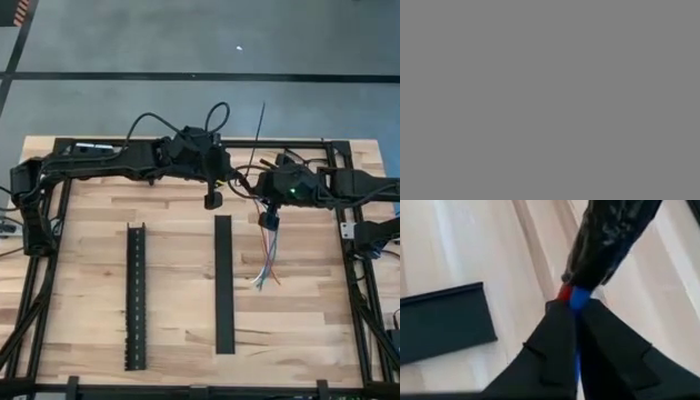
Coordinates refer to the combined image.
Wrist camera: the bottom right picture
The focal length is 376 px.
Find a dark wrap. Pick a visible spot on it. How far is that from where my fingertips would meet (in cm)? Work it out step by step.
Where the fingertips would meet: at (579, 322), depth: about 10.9 cm
Dark wrap: at (616, 224), depth: about 9.6 cm
Forward = object depth - fingertip depth = 9.6 - 10.9 = -1.3 cm
Right of the fingertips: about 0.8 cm
Down from the fingertips: about -2.7 cm
Distance = sqrt(forward^2 + right^2 + down^2) = sqrt((-1.3)^2 + 0.8^2 + (-2.7)^2) = 3.1 cm
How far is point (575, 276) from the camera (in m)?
0.104
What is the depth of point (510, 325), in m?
0.311
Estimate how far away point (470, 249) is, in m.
0.331
